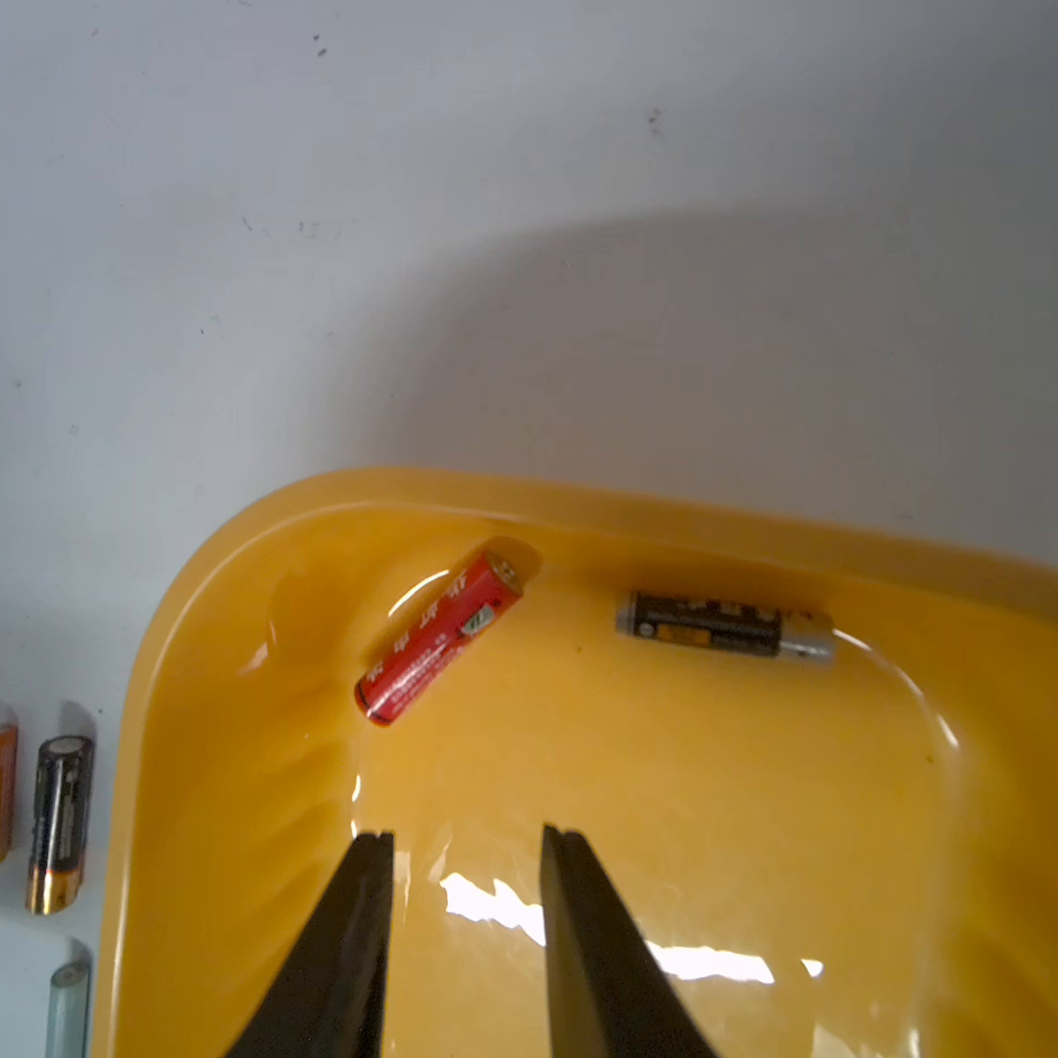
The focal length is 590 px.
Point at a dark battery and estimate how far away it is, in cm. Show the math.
Location: (67, 755)
Opposite edges: (53, 913), (66, 735)
Span in the image = √((66 - 53)² + (913 - 735)²) = 178 px
Real span ≈ 5.2 cm
Distance from the camera = focal length × real span / span in the image = 590 × 5.2 / 178 = 17.2 cm
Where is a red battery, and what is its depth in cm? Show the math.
Location: (479, 592)
Opposite edges: (361, 710), (509, 564)
Span in the image = √((509 - 361)² + (710 - 564)²) = 208 px
Real span ≈ 4.8 cm
Distance from the camera = focal length × real span / span in the image = 590 × 4.8 / 208 = 13.6 cm
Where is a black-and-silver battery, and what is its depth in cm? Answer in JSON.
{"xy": [666, 619], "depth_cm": 12.6}
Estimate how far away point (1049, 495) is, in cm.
11.4
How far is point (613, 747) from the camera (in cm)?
13.6
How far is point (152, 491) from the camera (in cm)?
17.7
